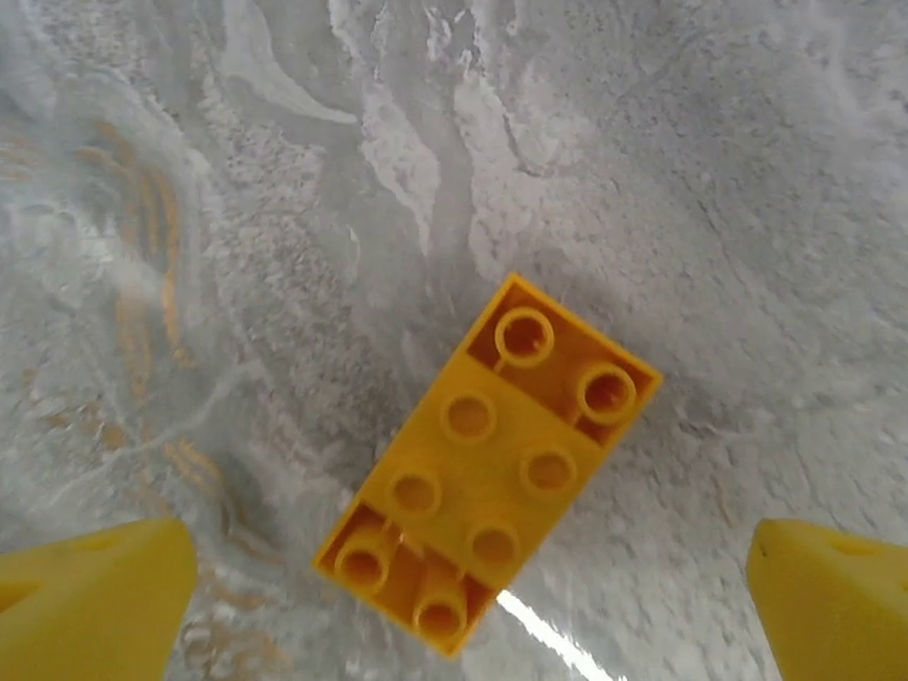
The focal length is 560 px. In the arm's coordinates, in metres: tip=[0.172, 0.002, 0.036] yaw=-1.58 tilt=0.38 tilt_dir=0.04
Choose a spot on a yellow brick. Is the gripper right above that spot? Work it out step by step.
Yellow brick: pixel (490, 460)
Spot straight below the gripper: (469, 544)
Error right in the image ≈ 0.003 m
Error up in the image ≈ 0.014 m
Image right, in the arm's axes = (cos(yaw), sin(yaw)) = (cos(-1.58), sin(-1.58)) = (-0.009, -1.000)
Image up, in the arm's axes = (-sin(yaw), cos(yaw)) = (1.000, -0.009)
Move = error right × image right + error up × image up = 0.003 × (-0.009, -1.000) + 0.014 × (1.000, -0.009) = (0.014, -0.003) m
Target = tip + move = (0.172, 0.002) + (0.014, -0.003) = (0.186, -0.001) m
Distance to move = √(0.014² + (-0.003)²) = 0.014 m
Lined up (within 0.02 m)? 0.014 < 0.02, so yes
